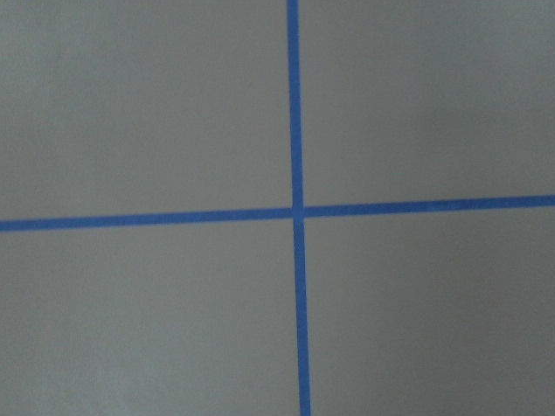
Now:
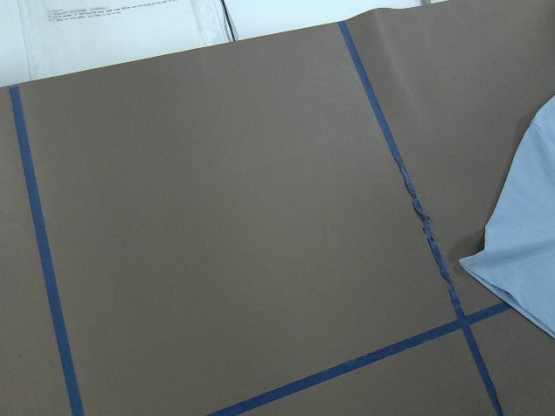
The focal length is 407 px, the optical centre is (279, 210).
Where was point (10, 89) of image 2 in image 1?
out of view
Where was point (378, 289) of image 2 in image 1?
out of view
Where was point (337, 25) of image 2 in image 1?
out of view
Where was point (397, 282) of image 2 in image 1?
out of view
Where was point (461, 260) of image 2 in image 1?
out of view
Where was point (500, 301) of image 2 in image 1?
out of view
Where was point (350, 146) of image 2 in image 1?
out of view
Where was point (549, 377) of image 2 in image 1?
out of view
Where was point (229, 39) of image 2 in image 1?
out of view
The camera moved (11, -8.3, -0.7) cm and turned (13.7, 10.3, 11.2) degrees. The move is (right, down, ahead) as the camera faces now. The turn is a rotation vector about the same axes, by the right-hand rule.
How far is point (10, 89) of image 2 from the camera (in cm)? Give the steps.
Match in image 1: out of view, so can't triangulate
Depth by eye ≈ 44.8 cm
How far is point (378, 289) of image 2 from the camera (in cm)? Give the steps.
Match in image 1: out of view, so can't triangulate
Depth by eye ≈ 44.8 cm
